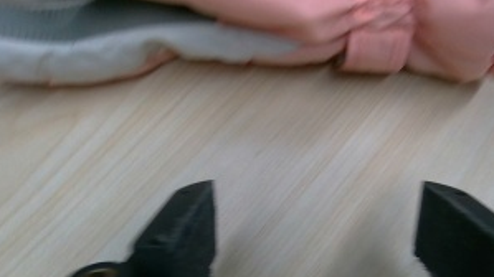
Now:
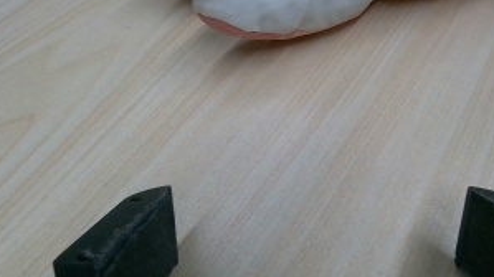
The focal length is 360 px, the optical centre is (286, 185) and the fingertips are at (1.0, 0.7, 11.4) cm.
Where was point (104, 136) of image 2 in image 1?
[143, 138]
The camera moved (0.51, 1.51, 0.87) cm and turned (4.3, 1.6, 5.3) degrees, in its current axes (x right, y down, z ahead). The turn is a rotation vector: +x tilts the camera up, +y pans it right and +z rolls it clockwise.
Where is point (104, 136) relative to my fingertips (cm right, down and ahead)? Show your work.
Match in image 1: (143, 138)
Lens distortion: small
With the camera's turn undone = (143, 138) rotated by (-4.3, -1.6, -5.3) degrees = (130, 179)
Shift in y = 179 − 136 = 43 px
Pixels from centre = 179 − 185 = -6 px
Depth = (focal length × move down − pixels from centre × move ahead) / shift = (360 × 1.51 − (-6) × 0.87) / 43 = (543.6 − (-5.22)) / 43 = 548.82 / 43 = 12.8 cm
Right of the camera = (x − centre x) × depth / focal length = (104 − 286) × 12.8 / 360 = -6.5 cm
Down from the camera = (y − centre y) × depth / focal length = (136 − 185) × 12.8 / 360 = -1.7 cm
From the fingertips = (right, down, depth) − fingertips = (-6.5, -1.7, 12.8) − (1.0, 0.7, 11.4) = (-7.5, -2.4, 1.4) cm
If I closed now, would that point be between the fingertips? no
